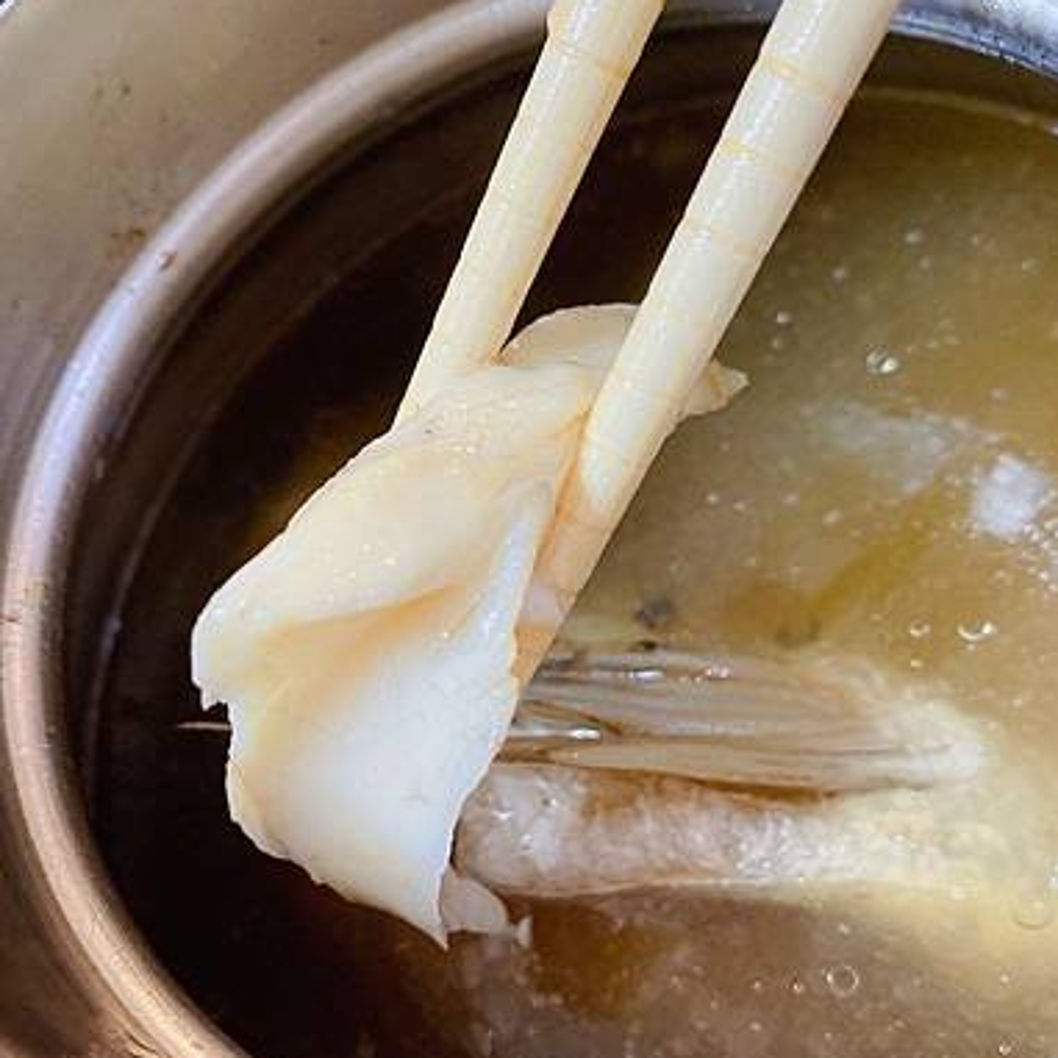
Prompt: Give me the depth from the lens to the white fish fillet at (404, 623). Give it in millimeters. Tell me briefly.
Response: Somewhere near 243 mm.

